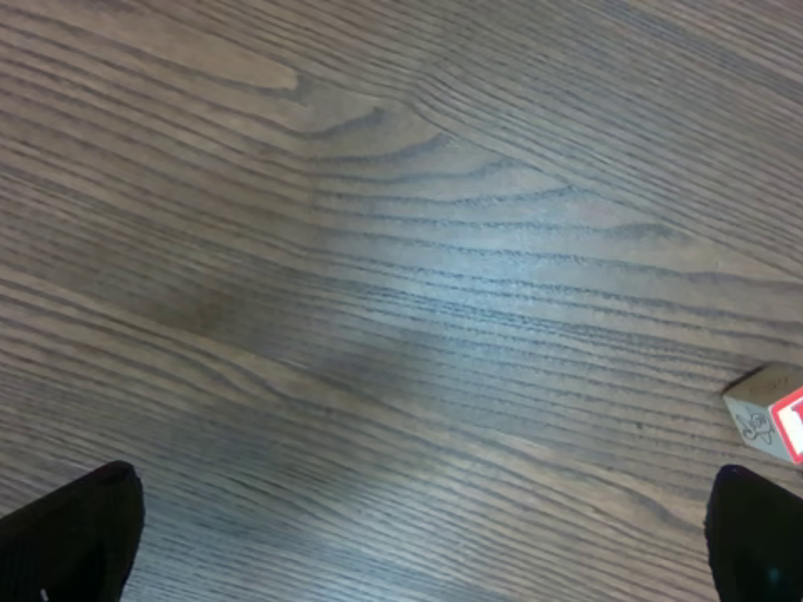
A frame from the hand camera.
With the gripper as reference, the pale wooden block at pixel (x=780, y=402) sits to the right.
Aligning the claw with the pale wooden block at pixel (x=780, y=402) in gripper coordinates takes 160 mm to the right and 71 mm down.
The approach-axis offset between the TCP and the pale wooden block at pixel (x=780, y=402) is 123 mm.
